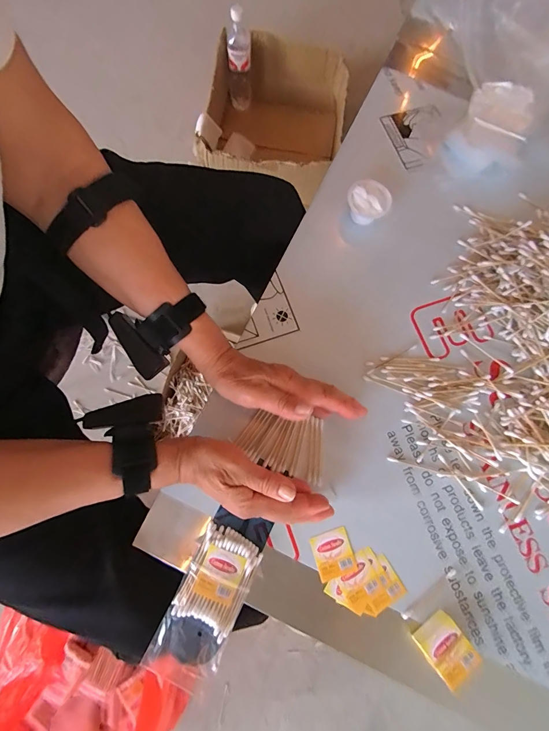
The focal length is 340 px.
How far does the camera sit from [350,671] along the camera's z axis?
2.346 ft

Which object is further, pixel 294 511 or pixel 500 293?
pixel 500 293

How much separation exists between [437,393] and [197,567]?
0.317 m

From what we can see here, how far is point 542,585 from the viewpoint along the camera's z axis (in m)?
0.355

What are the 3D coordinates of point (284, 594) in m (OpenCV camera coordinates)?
(0.010, 0.231, 0.341)

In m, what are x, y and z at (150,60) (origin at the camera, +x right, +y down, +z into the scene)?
(-0.385, -0.949, 1.052)

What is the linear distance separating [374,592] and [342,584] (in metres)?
0.034

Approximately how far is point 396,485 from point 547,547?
0.173 m

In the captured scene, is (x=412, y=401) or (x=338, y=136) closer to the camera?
(x=412, y=401)

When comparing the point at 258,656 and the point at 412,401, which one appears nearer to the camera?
the point at 412,401

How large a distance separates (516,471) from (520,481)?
0.038 feet

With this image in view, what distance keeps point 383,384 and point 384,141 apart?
1.175ft

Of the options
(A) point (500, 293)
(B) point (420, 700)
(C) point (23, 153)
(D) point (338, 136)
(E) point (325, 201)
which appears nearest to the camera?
(C) point (23, 153)

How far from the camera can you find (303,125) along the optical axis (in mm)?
1026

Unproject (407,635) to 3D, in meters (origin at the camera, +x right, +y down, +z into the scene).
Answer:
(0.133, 0.271, 0.340)

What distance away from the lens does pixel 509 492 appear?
0.375 metres

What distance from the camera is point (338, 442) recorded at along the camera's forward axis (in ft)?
1.236

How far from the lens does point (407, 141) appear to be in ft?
1.565

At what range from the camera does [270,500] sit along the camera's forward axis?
29.9 centimetres

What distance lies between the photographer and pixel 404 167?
0.473 m

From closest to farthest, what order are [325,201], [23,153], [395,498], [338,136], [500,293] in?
[23,153], [395,498], [500,293], [325,201], [338,136]

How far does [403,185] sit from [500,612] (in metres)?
0.521

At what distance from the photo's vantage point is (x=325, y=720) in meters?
0.696
